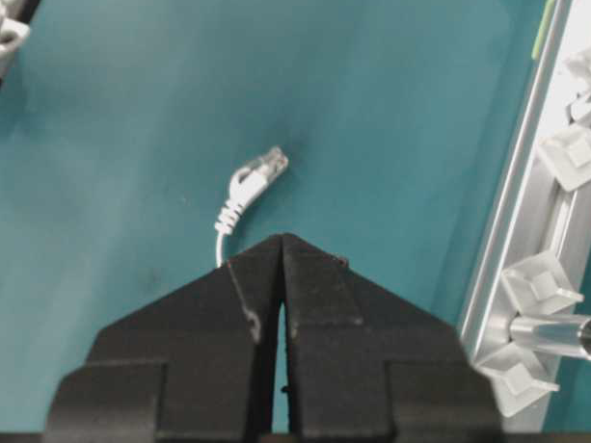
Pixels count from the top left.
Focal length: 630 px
excess range of pixel column 47, row 387 relative to pixel column 85, row 424 (centimetres)	17.0
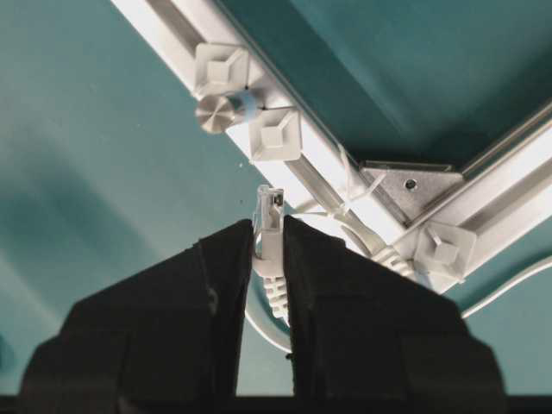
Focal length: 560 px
excess range of pixel column 429, row 147 relative to pixel column 196, row 298 (centimetres)	15.0
